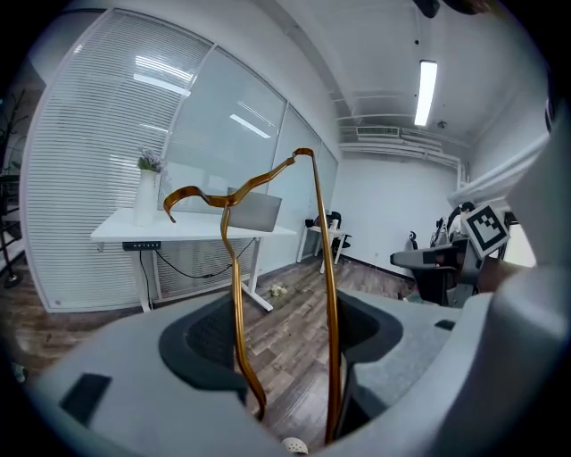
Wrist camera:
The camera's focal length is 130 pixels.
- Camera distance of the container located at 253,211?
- 0.83 m.
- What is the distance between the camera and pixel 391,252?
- Roughly 2.73 m from the viewpoint.
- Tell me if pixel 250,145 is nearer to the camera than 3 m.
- yes
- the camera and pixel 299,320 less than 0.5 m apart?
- no
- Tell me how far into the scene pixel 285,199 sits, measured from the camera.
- About 1.87 m.
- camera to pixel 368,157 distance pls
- Its depth is about 2.99 m.
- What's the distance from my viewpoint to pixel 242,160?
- 1.20 m.
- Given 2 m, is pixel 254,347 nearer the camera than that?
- yes
